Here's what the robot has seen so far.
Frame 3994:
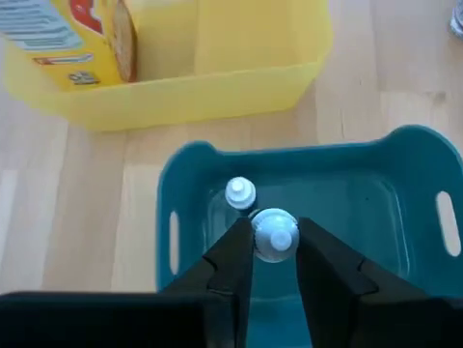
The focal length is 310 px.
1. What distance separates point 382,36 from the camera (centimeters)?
Around 23.9 centimeters
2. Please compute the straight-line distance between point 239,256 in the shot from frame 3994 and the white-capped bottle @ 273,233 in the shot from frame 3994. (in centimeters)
Around 2.2 centimeters
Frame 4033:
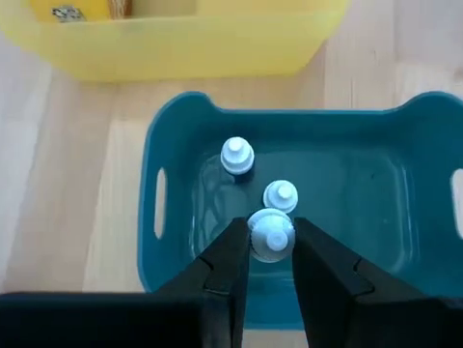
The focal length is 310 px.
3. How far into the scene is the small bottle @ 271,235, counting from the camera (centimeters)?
Around 9.4 centimeters
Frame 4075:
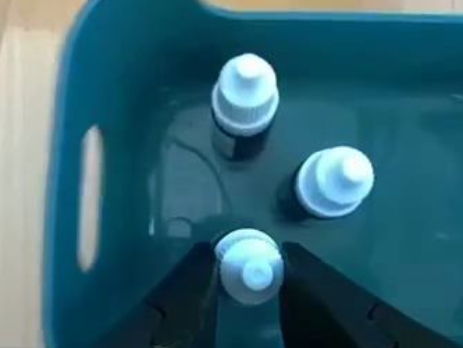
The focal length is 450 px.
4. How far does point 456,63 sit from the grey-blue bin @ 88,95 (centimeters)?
Around 11.0 centimeters
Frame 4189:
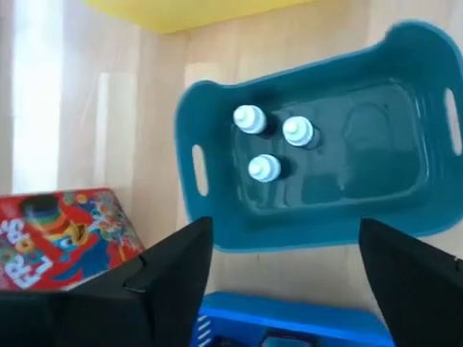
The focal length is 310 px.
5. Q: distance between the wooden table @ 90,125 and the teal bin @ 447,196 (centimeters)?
Around 29.4 centimeters
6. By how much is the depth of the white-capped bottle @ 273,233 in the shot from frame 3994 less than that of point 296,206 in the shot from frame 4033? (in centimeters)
9.7 centimeters
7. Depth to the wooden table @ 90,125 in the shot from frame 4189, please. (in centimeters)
Around 30.5 centimeters
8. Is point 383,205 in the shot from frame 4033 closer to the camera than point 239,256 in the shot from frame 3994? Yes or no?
No
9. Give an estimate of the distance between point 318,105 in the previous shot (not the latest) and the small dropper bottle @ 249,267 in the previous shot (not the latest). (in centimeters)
Around 7.8 centimeters
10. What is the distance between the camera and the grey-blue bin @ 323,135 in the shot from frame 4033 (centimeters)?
Around 18.5 centimeters
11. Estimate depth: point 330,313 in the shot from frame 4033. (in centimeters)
Around 6.7 centimeters
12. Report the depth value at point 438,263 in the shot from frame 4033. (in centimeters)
Around 15.7 centimeters
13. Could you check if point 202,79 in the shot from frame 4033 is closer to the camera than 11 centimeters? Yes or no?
No
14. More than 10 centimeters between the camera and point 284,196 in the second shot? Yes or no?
Yes
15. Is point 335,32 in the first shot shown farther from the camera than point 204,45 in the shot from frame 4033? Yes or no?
Yes
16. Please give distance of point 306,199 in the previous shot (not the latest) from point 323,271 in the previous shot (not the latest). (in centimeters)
Around 3.3 centimeters
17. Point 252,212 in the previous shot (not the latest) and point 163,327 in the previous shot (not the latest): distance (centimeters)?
Around 8.5 centimeters
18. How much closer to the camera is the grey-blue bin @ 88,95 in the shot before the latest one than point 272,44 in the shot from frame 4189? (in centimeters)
12.8 centimeters
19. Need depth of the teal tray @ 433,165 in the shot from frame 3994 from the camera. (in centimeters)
Around 16.4 centimeters
